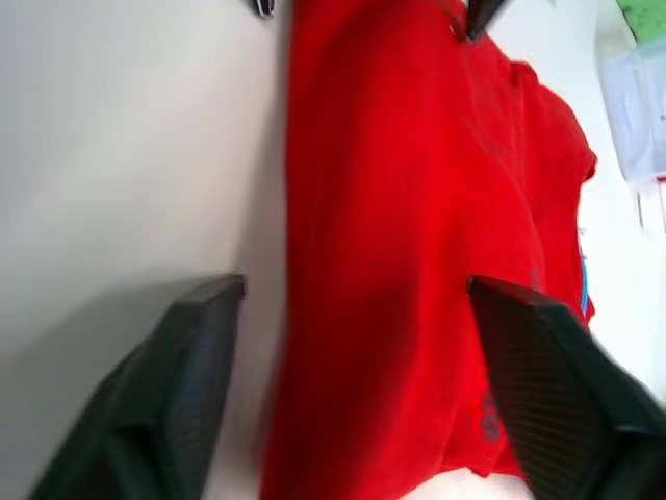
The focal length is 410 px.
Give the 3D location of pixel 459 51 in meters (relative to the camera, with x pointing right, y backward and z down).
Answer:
(0.048, -0.154, -0.075)

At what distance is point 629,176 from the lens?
433 mm

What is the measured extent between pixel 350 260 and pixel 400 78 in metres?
0.059

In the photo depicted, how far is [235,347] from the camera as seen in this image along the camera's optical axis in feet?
0.314

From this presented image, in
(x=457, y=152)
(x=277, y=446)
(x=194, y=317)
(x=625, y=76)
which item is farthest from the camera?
(x=625, y=76)

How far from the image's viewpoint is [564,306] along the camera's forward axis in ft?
0.238

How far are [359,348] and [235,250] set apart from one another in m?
0.039

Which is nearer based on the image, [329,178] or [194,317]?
[194,317]

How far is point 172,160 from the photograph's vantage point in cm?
9.6

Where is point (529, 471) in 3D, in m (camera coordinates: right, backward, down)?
(0.036, -0.075, 0.041)

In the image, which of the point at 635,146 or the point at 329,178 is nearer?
the point at 329,178

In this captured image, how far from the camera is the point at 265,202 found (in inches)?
4.33

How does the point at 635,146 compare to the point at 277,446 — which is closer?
the point at 277,446

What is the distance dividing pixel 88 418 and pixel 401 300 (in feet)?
0.235

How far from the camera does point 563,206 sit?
9.12 inches

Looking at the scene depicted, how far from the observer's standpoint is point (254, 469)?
91 millimetres

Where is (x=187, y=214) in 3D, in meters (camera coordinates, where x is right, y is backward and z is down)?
(-0.034, -0.097, -0.008)

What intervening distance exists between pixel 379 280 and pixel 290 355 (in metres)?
0.029

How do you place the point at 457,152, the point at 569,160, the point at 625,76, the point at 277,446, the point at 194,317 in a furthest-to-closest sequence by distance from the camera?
the point at 625,76 > the point at 569,160 > the point at 457,152 > the point at 277,446 > the point at 194,317

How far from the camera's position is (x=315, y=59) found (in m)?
0.125

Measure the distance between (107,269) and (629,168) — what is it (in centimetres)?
52.1

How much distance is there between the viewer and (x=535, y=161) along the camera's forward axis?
0.734 feet
